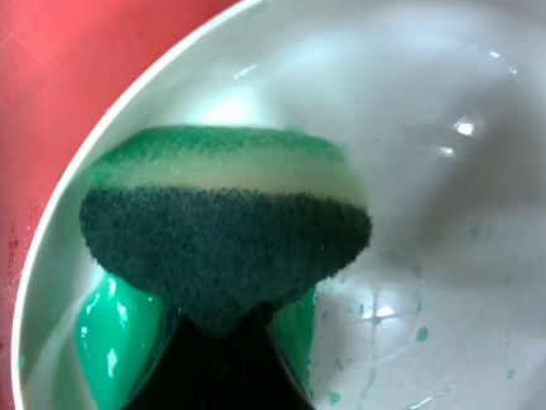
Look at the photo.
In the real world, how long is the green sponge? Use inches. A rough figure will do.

2

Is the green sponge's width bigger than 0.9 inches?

yes

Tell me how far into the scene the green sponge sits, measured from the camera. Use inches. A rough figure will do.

3

